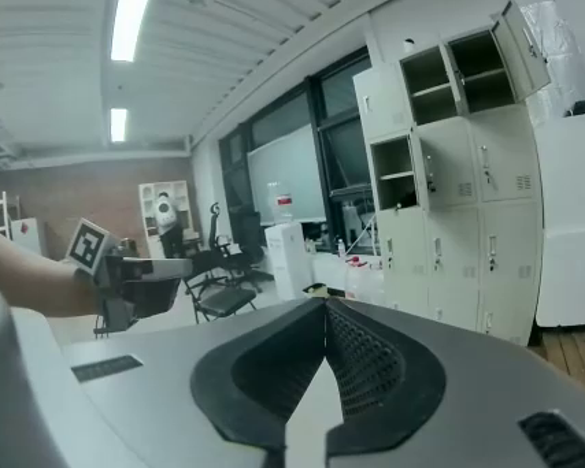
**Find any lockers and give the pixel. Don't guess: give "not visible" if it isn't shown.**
(x=459, y=207)

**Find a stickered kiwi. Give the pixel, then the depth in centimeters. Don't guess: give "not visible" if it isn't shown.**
not visible

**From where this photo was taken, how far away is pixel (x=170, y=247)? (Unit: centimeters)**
350 centimeters

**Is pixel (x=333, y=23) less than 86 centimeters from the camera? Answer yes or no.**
no

